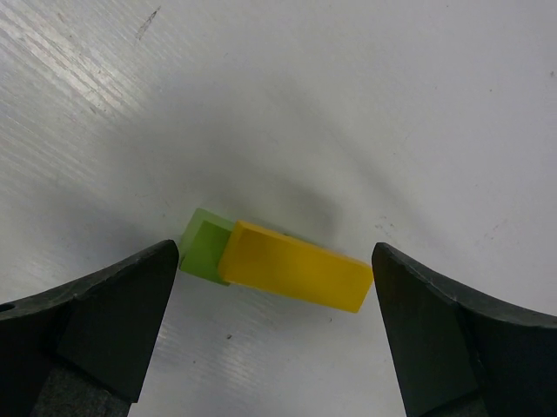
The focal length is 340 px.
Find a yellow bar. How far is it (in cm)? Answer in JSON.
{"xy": [296, 267], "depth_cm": 15.7}
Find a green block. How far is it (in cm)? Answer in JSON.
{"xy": [202, 248], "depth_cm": 15.0}
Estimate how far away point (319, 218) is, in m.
0.198
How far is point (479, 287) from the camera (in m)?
0.262
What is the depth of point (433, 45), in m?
0.201
